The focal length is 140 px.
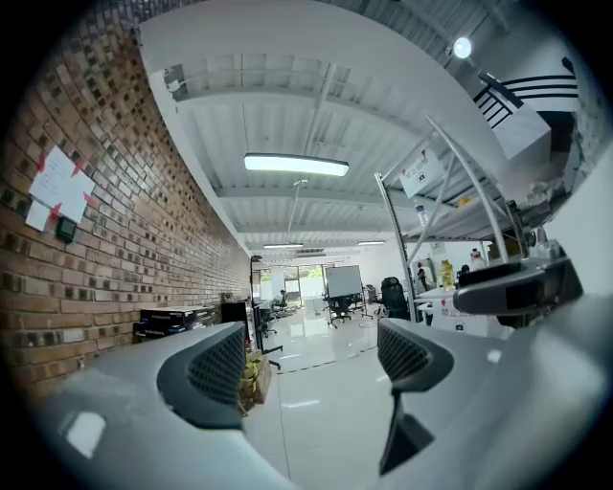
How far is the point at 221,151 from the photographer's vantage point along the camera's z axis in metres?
1.451

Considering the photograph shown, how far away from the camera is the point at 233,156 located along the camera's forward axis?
156.5cm

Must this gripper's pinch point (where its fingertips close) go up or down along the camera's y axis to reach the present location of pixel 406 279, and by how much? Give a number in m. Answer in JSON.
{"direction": "down", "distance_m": 0.140}

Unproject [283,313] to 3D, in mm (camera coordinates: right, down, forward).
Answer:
(-861, 1951, 4225)

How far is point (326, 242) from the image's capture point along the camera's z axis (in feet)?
15.312

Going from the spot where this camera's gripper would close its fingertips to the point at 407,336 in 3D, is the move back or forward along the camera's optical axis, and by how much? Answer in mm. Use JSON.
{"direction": "back", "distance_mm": 54}

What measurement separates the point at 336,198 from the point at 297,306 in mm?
3276

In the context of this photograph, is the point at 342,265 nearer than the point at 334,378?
No

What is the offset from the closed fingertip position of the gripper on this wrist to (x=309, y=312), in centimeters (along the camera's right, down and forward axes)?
(-7.3, 187.6, 417.8)

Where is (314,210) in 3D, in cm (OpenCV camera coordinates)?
(6.1, -90.7, 320.0)

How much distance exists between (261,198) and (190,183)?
1202mm

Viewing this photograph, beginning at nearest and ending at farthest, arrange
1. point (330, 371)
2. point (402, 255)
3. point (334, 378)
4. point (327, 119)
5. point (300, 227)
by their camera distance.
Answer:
1. point (402, 255)
2. point (327, 119)
3. point (334, 378)
4. point (330, 371)
5. point (300, 227)

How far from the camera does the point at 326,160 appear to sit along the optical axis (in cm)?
143.1

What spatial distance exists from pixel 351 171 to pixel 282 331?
397.3cm

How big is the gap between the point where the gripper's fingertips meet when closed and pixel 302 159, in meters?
1.605

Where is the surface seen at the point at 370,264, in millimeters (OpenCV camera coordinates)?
(2040, 505, 4879)

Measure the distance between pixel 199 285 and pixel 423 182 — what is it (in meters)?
2.275

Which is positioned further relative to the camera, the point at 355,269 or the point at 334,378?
the point at 355,269

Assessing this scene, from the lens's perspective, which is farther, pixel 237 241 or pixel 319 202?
pixel 237 241

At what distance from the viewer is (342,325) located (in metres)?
3.632

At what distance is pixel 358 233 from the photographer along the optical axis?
15.499 feet

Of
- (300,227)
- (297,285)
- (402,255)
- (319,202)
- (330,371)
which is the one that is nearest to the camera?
(402,255)

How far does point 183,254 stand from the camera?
114.8 cm

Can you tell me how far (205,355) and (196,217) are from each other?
193.1cm

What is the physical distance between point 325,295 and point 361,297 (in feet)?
4.239

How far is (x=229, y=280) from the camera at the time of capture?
8.373 feet

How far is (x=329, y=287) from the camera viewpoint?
3.982 meters
